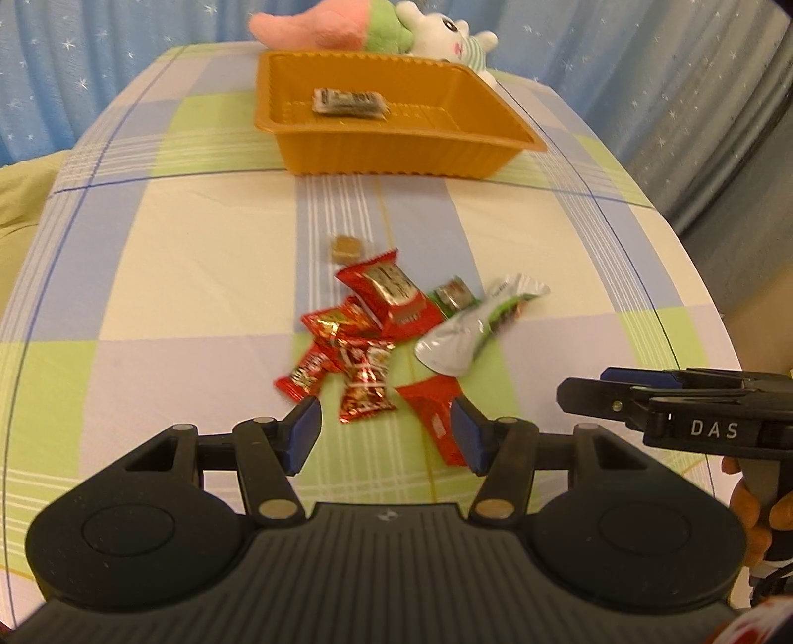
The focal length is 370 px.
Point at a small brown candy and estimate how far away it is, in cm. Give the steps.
Pixel: (346, 246)
Edge pixels: (330, 250), (367, 250)
Size in the image = 367 - 330 = 37 px
Actual size ≈ 2.8 cm
Depth = focal length * actual size / size in the image = 370 * 2.8 / 37 = 28.0 cm
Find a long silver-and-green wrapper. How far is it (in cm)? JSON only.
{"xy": [476, 325], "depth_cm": 24.1}
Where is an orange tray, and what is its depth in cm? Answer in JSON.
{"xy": [397, 151], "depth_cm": 30.6}
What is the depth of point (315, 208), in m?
0.303
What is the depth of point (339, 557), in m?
0.048
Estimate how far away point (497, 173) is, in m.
0.390
